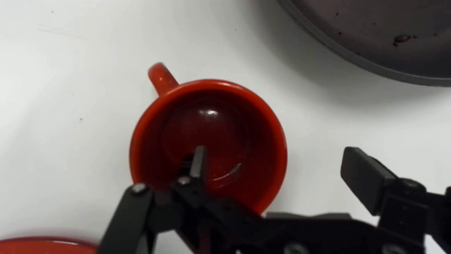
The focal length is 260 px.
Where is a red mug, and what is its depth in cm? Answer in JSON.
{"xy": [211, 130], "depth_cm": 21.2}
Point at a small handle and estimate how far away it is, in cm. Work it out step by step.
Position in the image: (161, 78)
Edge pixels: (152, 83), (170, 72)
Size in the image = √((170 − 152)² + (83 − 72)²) = 21 px
Real size ≈ 1.4 cm
Depth = focal length × real size ÷ size in the image = 260 × 1.4 ÷ 21 = 17.3 cm
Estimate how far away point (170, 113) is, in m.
0.199
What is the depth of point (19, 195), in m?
0.219
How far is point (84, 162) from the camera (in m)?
0.221
